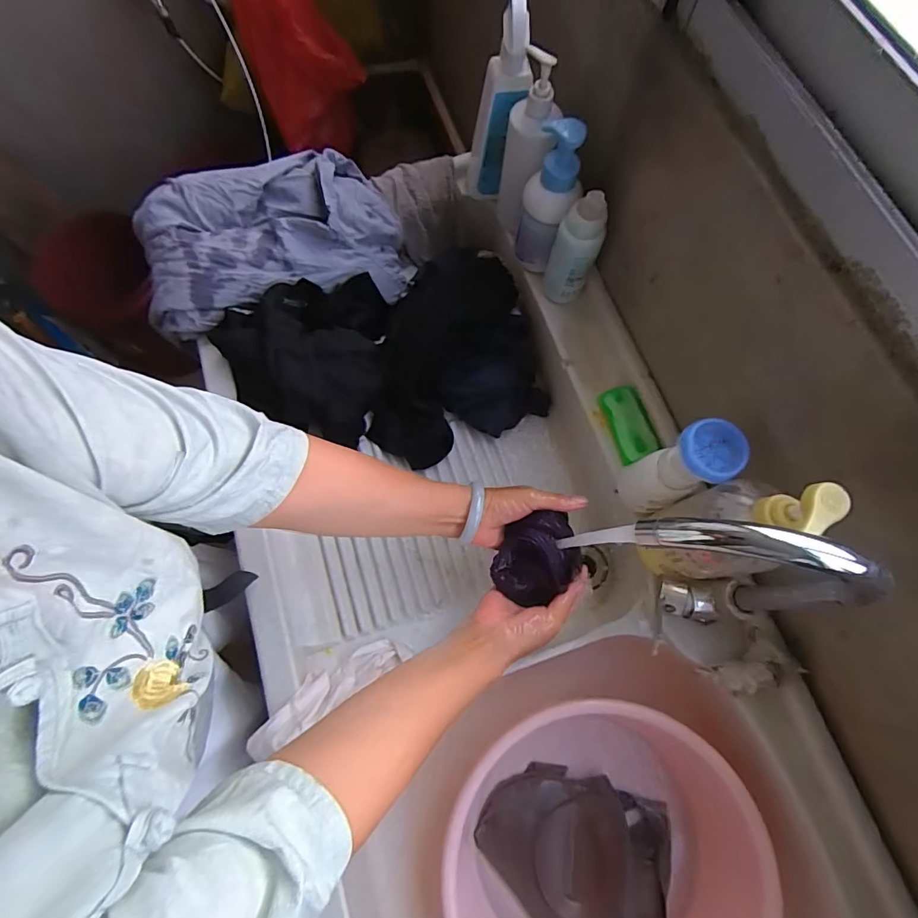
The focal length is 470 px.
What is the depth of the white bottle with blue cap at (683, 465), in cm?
52.6
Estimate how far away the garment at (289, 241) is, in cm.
68.0
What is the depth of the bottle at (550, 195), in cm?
61.8
